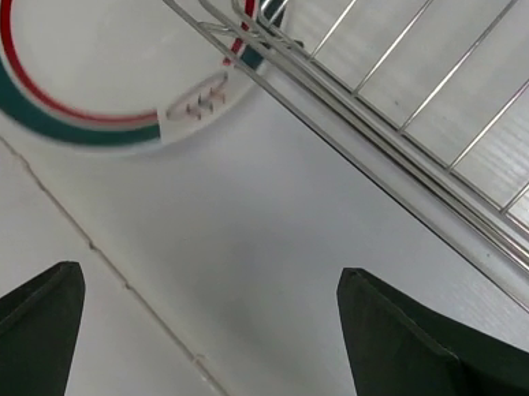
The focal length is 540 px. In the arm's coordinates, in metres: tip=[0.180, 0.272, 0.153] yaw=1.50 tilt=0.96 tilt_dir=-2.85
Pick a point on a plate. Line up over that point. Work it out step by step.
Plate: pixel (111, 19)
Spot straight below the gripper: (344, 247)
Error right in the image ≈ -0.150 m
Error up in the image ≈ 0.148 m
Image right, in the arm's axes = (cos(yaw), sin(yaw)) = (cos(1.50), sin(1.50)) = (0.071, 0.997)
Image up, in the arm's axes = (-sin(yaw), cos(yaw)) = (-0.997, 0.071)
Move = error right × image right + error up × image up = -0.150 × (0.071, 0.997) + 0.148 × (-0.997, 0.071) = (-0.158, -0.139) m
Goal = tip + move = (0.180, 0.272) + (-0.158, -0.139) = (0.022, 0.133) m
Length of the move = √((-0.158)² + (-0.139)²) = 0.210 m
Lined up before the move (within 0.02 m)? 0.210 ≥ 0.02, so no
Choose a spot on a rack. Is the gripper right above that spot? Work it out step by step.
Rack: pixel (425, 60)
Spot straight below the gripper: (344, 247)
Error right in the image ≈ 0.044 m
Error up in the image ≈ 0.097 m
Image right, in the arm's axes = (cos(yaw), sin(yaw)) = (cos(1.50), sin(1.50)) = (0.071, 0.997)
Image up, in the arm's axes = (-sin(yaw), cos(yaw)) = (-0.997, 0.071)
Move = error right × image right + error up × image up = 0.044 × (0.071, 0.997) + 0.097 × (-0.997, 0.071) = (-0.094, 0.051) m
Goal = tip + move = (0.180, 0.272) + (-0.094, 0.051) = (0.086, 0.323) m
Length of the move = √((-0.094)² + 0.051²) = 0.107 m
Lined up (within 0.02 m)? 0.107 ≥ 0.02, so no
